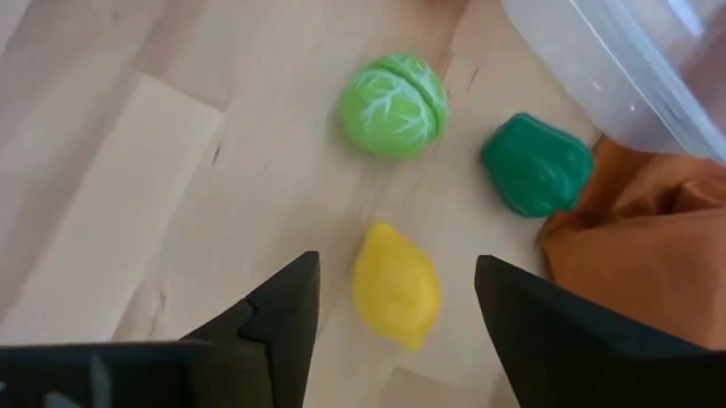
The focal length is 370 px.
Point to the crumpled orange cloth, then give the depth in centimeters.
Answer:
(635, 266), 19.0 centimeters

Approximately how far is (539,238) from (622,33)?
117 millimetres

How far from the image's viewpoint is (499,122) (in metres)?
0.22

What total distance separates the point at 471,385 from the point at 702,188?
18.8 cm

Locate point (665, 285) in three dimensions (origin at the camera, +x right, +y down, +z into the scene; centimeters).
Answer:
(15.4, 3.9, 18.6)

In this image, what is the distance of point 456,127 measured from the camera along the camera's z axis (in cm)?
21.5

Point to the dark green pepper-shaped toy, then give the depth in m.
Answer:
(535, 164), 0.187 m

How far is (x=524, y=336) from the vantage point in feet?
0.27

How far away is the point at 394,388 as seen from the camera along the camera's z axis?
0.21 metres

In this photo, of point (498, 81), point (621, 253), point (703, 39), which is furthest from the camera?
point (703, 39)

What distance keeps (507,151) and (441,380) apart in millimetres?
134

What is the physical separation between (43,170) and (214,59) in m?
0.09

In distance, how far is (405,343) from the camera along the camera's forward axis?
173 millimetres

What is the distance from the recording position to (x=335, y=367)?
0.20 metres

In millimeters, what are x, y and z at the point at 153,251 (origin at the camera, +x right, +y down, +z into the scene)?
(-99, 21, 176)

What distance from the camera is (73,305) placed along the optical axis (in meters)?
0.17

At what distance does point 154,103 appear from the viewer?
0.18 meters

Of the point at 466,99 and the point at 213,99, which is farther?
the point at 466,99

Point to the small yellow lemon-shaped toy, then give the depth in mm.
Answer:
(396,285), 166 mm

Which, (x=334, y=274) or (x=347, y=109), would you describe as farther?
(x=334, y=274)
